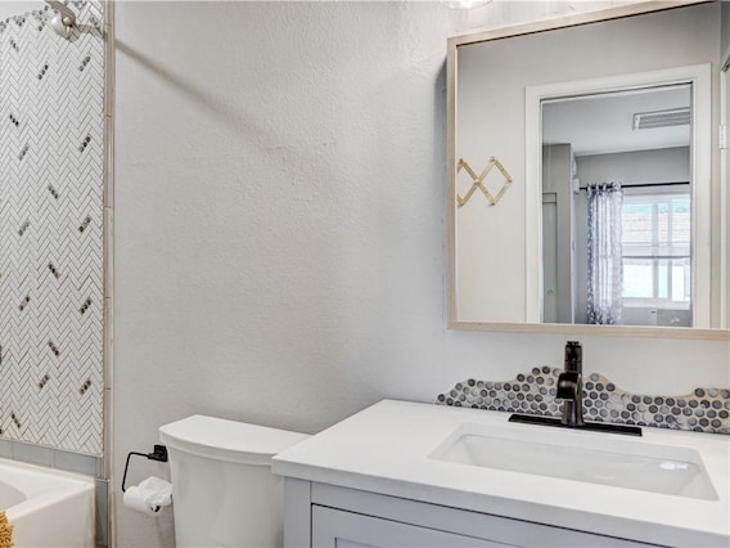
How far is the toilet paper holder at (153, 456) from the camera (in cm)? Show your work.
Endpoints: (120, 483), (167, 450)
Real span ≈ 16.8 cm
Span in the image = √((167 - 120)² + (483 - 450)²) = 57 px
Focal length ≈ 560 px
Distance = focal length × real span / span in the image = 560 × 16.8 / 57 = 165.1 cm
